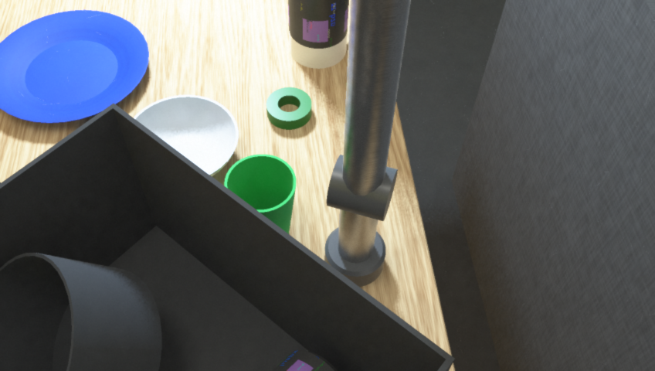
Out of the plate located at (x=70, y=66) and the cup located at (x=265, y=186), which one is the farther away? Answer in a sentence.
It would be the plate.
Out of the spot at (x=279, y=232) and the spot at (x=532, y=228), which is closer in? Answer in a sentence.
Pretty sure it's the spot at (x=279, y=232).
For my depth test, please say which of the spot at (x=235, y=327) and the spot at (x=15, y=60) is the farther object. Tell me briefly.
The spot at (x=15, y=60), I'd say.
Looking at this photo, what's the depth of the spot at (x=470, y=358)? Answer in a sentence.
It's about 62.7 inches away.
